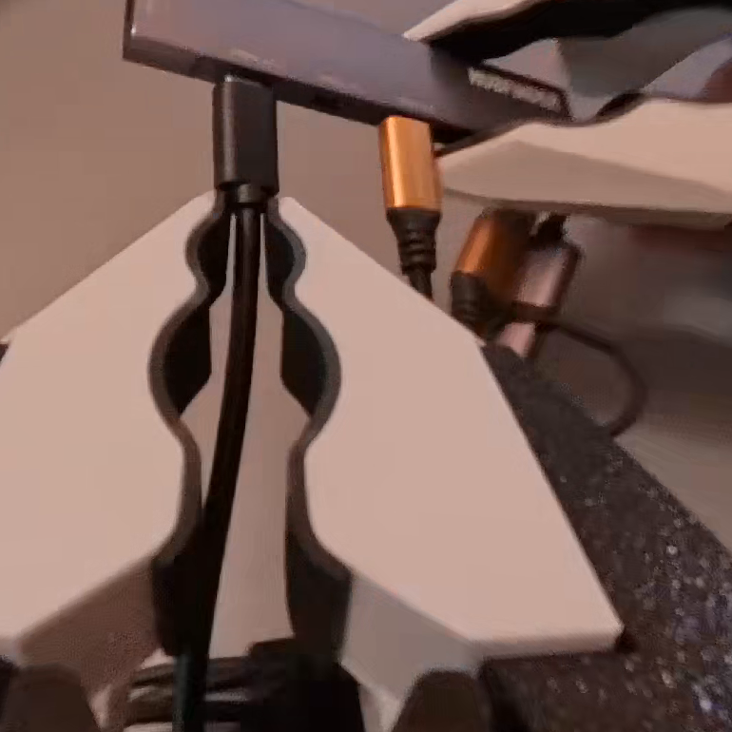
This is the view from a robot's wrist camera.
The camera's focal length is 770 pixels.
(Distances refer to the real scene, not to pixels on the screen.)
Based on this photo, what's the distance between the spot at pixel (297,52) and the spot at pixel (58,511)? 10.5 cm.
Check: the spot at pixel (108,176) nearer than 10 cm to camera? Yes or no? No.
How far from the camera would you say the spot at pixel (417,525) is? 7.8 cm.
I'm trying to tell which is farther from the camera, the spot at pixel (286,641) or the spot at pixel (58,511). The spot at pixel (286,641).
